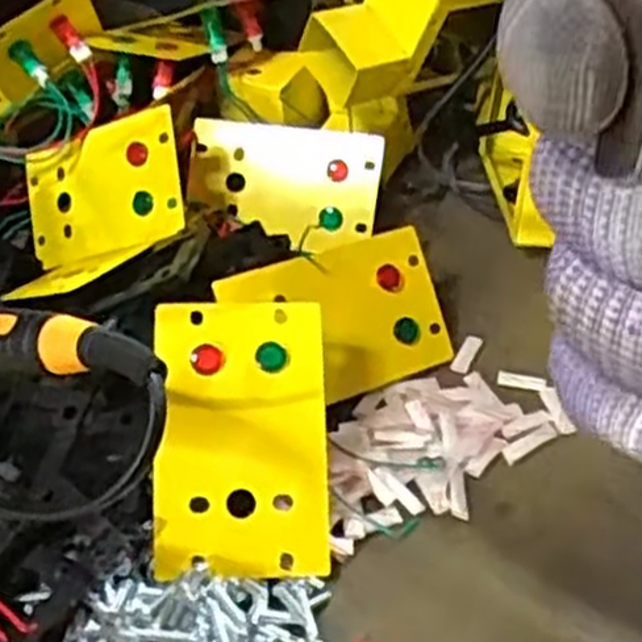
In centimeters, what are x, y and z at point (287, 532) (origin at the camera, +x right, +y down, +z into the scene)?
(-1.1, 7.2, 33.6)

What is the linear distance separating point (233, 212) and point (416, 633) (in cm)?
22.9

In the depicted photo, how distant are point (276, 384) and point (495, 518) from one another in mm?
94

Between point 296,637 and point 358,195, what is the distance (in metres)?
0.223

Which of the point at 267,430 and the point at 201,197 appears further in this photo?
the point at 201,197

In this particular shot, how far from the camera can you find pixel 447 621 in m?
0.325

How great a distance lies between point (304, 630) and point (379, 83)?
0.836 feet

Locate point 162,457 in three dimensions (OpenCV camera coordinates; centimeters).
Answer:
(-5.4, 4.6, 33.7)

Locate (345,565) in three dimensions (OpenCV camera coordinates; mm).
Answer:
(8, 84, 340)

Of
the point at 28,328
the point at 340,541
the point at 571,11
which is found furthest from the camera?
the point at 340,541

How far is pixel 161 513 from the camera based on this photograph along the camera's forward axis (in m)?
0.334

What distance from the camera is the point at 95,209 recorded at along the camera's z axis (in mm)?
453

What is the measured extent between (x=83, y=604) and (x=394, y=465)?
120mm

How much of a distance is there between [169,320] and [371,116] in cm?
20.6

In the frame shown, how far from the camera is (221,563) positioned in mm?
332

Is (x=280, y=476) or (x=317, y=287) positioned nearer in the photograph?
(x=280, y=476)

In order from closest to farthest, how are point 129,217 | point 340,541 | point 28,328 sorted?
point 28,328, point 340,541, point 129,217

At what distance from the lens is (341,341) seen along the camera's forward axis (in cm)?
39.1

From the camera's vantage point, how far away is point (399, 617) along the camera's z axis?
0.327m

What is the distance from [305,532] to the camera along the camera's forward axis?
33.6cm

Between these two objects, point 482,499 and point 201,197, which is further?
point 201,197

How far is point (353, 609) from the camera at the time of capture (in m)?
0.329

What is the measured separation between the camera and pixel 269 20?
0.496m
